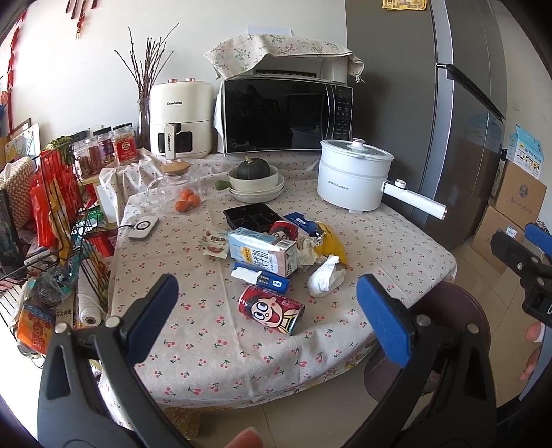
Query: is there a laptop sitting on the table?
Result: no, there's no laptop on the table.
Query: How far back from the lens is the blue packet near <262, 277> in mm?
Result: 308 mm
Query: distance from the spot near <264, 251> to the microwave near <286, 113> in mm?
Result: 492 mm
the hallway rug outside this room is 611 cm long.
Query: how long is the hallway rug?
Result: the hallway rug is 611 cm long.
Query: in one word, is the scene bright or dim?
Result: bright
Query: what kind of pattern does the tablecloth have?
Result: a small floral print
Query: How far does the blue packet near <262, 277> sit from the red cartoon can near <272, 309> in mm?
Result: 57 mm
